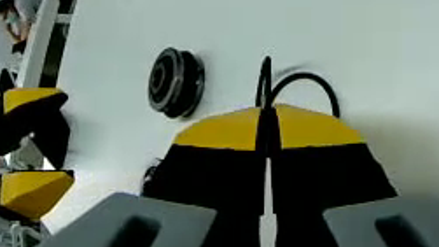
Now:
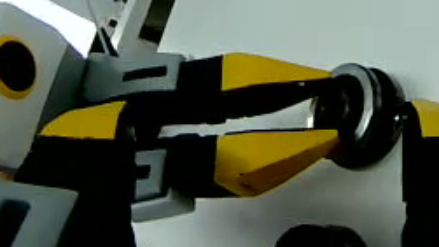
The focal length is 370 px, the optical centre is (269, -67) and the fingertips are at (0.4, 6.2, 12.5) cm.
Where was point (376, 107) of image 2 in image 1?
[177, 78]
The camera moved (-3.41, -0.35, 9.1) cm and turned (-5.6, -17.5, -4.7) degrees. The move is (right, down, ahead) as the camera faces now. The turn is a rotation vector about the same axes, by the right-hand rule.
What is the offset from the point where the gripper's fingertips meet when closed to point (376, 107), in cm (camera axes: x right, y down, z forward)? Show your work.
In image 1: (177, 78)
Lens distortion: too large to triangulate
Depth by eye ~ 12.1 cm
Right of the camera ~ 3.9 cm
Down from the camera ~ 6.4 cm
From the fingertips = (right, down, depth) - fingertips = (3.9, 6.4, 12.1) - (0.4, 6.2, 12.5) = (3.5, 0.2, -0.4) cm
Between the fingers? maybe
